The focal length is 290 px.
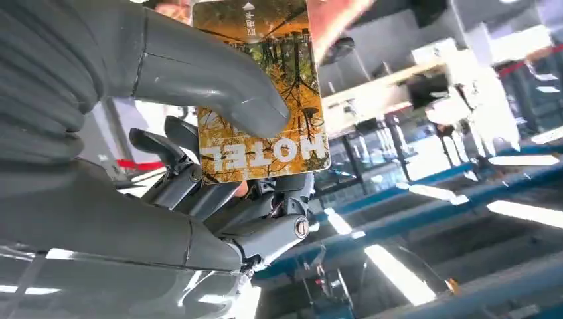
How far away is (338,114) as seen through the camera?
2.819 metres
